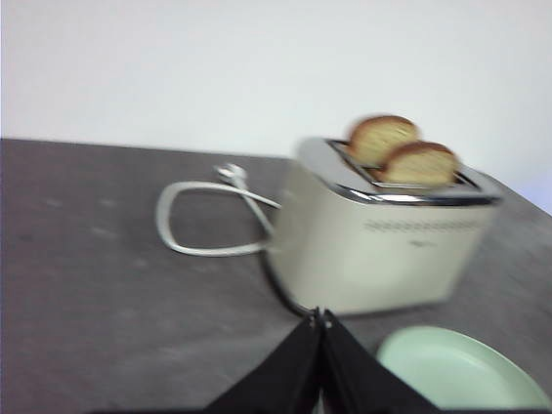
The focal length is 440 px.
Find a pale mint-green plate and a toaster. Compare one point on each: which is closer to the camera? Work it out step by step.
Pale mint-green plate: pixel (456, 371), depth ~ 50.9 cm
Toaster: pixel (359, 244), depth ~ 45.8 cm
Comparison: 45.8 < 50.9
Closer: toaster
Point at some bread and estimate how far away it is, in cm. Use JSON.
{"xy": [376, 136], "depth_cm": 52.1}
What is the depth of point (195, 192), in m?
0.71
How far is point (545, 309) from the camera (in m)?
0.70
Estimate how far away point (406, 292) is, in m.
0.55
